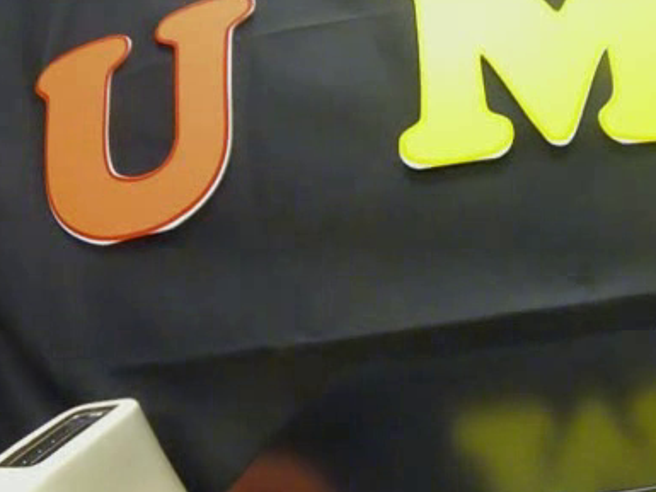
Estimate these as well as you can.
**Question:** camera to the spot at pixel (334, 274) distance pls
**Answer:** Approx. 52.7 centimetres.

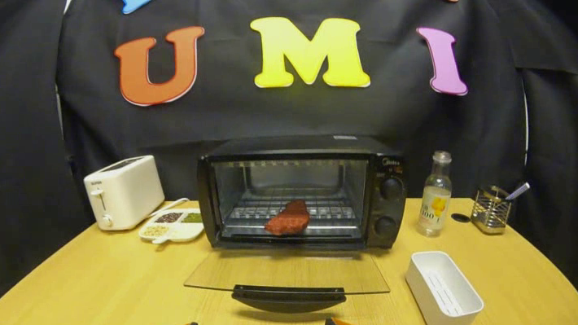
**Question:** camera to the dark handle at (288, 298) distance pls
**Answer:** Approx. 25.6 centimetres.

